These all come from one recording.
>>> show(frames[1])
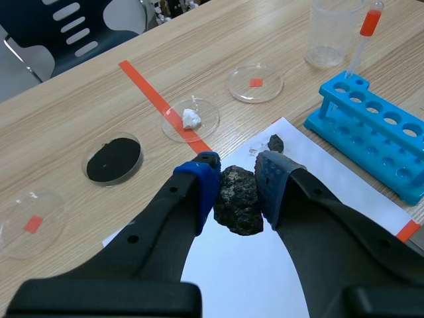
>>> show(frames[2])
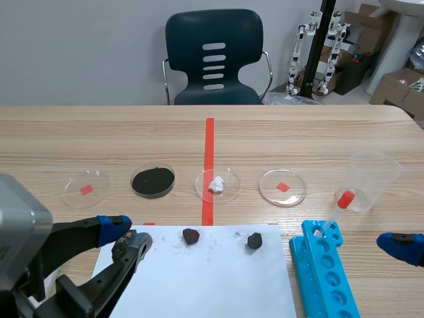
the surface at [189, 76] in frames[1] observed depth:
47.1 centimeters
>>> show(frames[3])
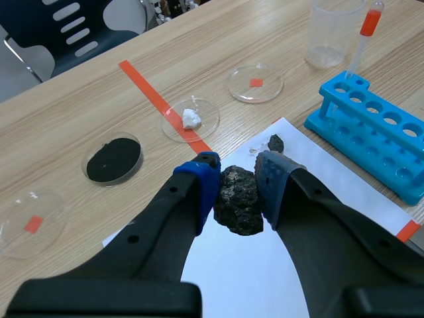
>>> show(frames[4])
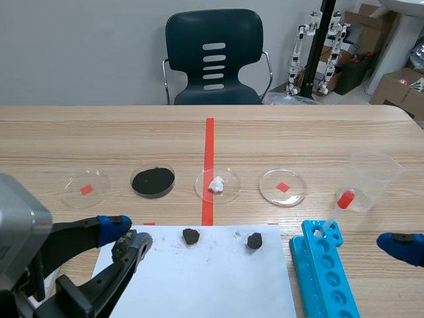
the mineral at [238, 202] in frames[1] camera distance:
13.5 centimeters
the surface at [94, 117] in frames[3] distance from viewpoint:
44.3 centimeters
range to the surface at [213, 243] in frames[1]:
29.9 centimeters
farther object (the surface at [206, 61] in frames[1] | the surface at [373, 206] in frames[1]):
The surface at [206, 61] in frames[1]
